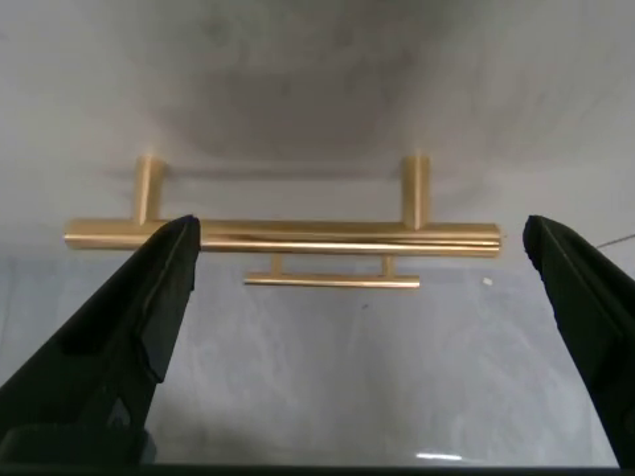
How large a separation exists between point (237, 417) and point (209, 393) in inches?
1.89

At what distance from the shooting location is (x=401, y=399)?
1.792 ft

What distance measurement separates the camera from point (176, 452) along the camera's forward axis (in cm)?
56.6

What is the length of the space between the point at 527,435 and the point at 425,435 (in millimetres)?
124

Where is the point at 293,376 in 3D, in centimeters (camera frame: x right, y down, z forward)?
(-3.2, 18.1, 56.7)

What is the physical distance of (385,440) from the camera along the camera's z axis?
54.1 centimetres

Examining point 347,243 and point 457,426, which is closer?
point 347,243

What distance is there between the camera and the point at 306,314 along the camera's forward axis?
1.894 feet

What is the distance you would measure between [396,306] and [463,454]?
0.196 m

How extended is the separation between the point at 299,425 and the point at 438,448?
0.177m

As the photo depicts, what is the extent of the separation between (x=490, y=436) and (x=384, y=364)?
0.155 metres

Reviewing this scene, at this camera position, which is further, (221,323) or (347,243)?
(221,323)

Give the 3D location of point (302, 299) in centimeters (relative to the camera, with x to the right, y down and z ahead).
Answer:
(-2.0, 8.2, 58.0)

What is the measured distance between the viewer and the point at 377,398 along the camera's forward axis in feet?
1.804

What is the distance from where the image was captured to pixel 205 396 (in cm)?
57.5

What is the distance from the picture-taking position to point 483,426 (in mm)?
530

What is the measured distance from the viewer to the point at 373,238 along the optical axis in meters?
0.157

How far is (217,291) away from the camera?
1.955 ft

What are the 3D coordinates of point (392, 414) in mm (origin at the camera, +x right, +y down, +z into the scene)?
(95, 224, 545)

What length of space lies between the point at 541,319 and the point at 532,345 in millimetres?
36
